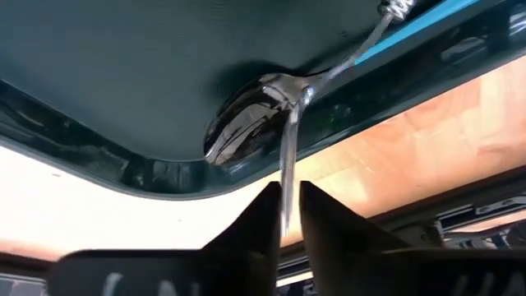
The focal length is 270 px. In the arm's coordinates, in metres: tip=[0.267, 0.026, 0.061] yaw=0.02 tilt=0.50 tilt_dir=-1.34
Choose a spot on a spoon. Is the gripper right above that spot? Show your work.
Spoon: at (264, 108)
Going straight down, the gripper lands at: (270, 103)
Offset right in the image: about -0.003 m
Offset up in the image: about -0.004 m
Image right, in the arm's axes = (cos(yaw), sin(yaw)) = (cos(0.02), sin(0.02)) = (1.000, 0.020)
Image up, in the arm's axes = (-sin(yaw), cos(yaw)) = (-0.020, 1.000)
Move = offset right * image right + offset up * image up = -0.003 * (1.000, 0.020) + (-0.004) * (-0.020, 1.000) = (-0.003, -0.004) m
Target = tip + move = (0.267, 0.026) + (-0.003, -0.004) = (0.264, 0.022) m
Distance to move = sqrt((-0.003)^2 + (-0.004)^2) = 0.005 m
Lined up (within 0.02 m)? 0.005 < 0.02, so yes
